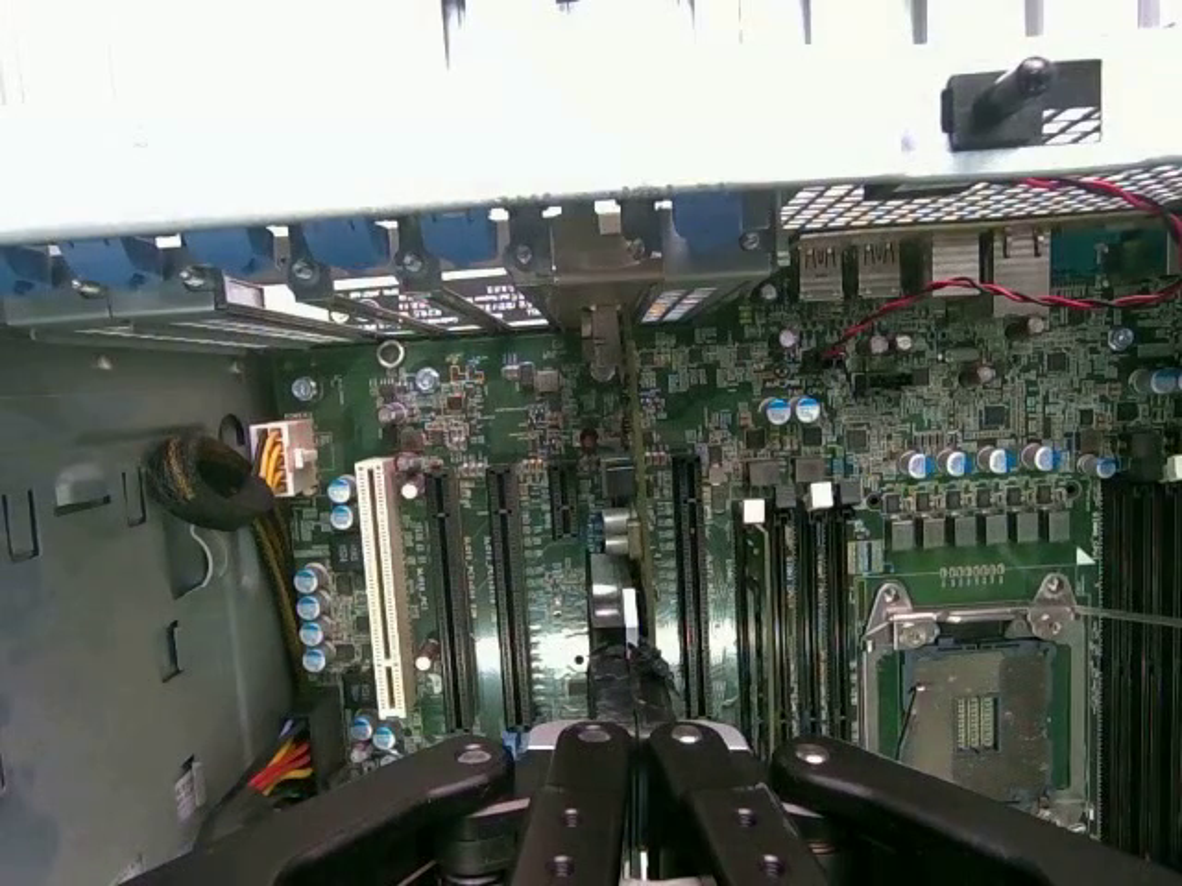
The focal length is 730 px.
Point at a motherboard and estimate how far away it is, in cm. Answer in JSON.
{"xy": [868, 545], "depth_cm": 24.3}
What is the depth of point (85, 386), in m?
0.165
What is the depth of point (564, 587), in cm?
24.7
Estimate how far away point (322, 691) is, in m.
0.247
